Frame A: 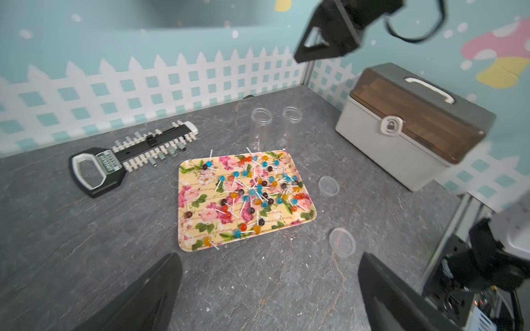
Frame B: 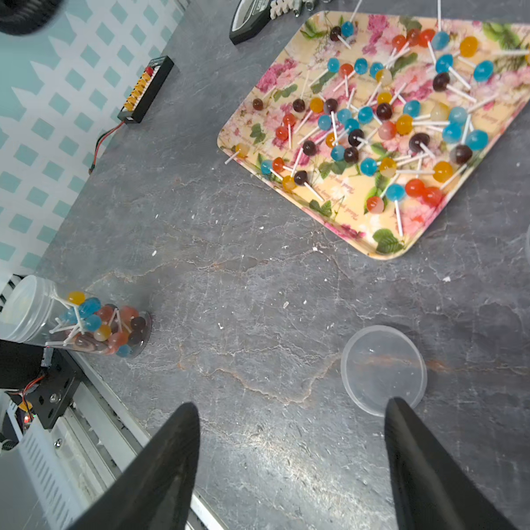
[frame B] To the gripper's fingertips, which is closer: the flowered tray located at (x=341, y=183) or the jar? flowered tray
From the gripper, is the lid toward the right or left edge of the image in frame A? right
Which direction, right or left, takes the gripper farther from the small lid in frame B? left
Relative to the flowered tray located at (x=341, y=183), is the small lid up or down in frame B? down
